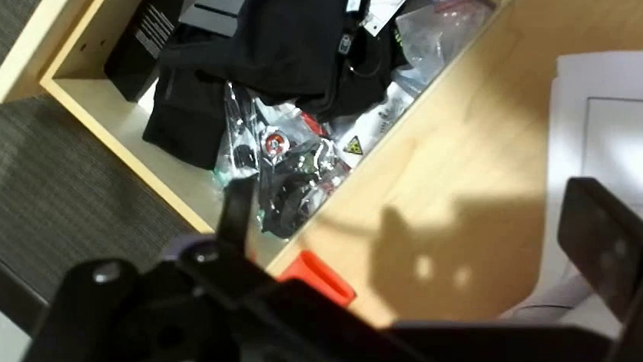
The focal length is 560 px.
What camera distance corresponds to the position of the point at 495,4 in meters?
0.42

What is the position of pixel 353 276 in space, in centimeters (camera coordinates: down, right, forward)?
(6.0, 2.0, 36.5)

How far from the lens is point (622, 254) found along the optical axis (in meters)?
0.13

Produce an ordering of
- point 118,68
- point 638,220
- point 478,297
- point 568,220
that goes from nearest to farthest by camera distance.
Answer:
1. point 638,220
2. point 568,220
3. point 478,297
4. point 118,68

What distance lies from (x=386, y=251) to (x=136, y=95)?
350mm

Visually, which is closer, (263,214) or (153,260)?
(263,214)

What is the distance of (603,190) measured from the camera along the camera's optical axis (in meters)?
0.15

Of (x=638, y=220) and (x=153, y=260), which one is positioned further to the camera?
(x=153, y=260)

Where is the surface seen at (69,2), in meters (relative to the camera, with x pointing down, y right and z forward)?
(-0.151, -0.213, 0.463)

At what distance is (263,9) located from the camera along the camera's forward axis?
49.7 cm

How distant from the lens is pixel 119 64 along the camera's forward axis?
22.53 inches

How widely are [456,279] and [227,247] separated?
10.10 inches

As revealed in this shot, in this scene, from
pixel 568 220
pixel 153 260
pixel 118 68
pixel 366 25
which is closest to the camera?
pixel 568 220

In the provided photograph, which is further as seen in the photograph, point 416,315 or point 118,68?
point 118,68

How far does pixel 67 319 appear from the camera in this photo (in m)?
0.10

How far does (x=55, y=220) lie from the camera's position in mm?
1343

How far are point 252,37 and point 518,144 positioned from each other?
274 mm

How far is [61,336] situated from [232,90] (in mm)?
465

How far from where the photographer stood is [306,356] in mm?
83

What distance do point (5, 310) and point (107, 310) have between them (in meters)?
1.47

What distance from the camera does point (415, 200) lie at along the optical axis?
0.34m

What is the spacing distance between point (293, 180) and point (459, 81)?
24.8 cm

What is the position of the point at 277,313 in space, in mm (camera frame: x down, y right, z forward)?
(21, -7, 91)
